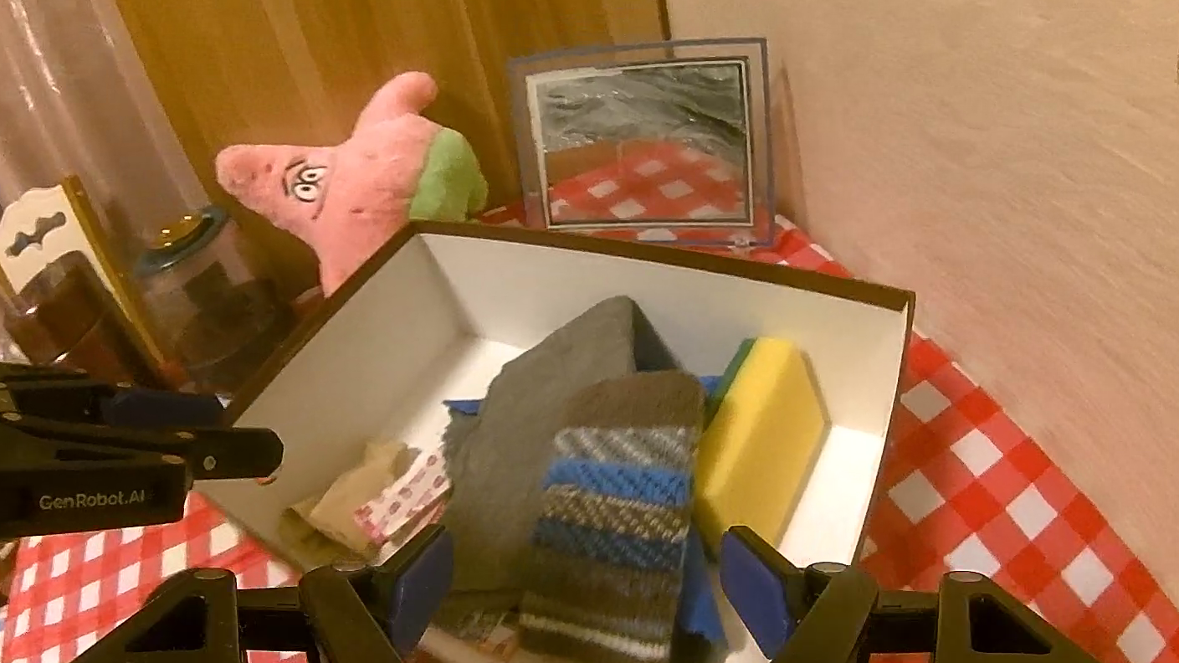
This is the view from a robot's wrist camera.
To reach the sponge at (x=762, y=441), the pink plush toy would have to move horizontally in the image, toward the right.
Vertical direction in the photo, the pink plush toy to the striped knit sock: down.
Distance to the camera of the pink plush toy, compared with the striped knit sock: farther.
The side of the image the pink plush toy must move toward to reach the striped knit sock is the right.
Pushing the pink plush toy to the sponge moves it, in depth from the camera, closer
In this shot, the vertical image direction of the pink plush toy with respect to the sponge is up.
